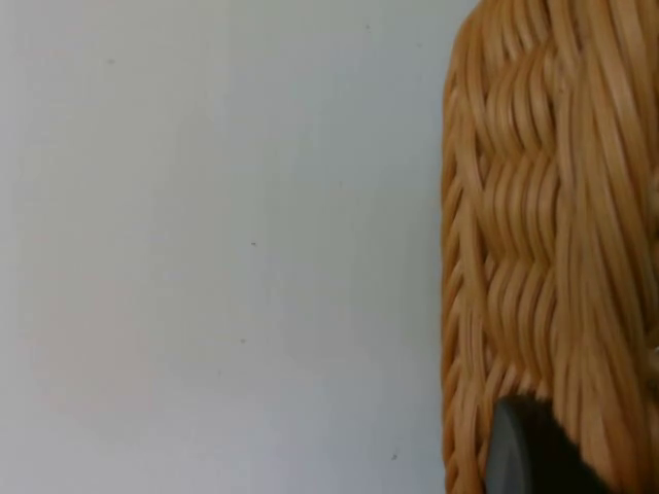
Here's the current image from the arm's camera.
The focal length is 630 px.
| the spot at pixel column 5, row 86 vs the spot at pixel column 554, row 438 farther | The spot at pixel column 5, row 86. |
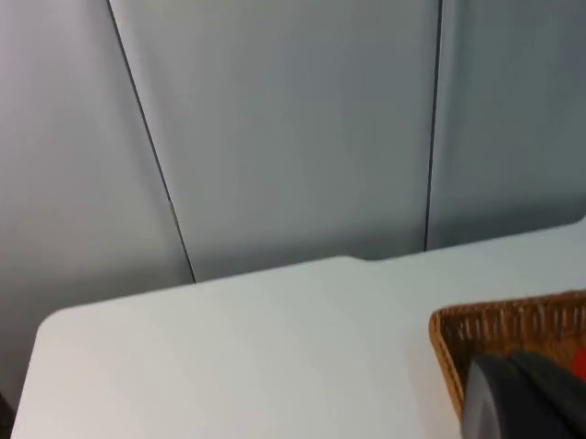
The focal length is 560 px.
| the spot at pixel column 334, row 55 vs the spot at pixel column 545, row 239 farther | The spot at pixel column 545, row 239. |
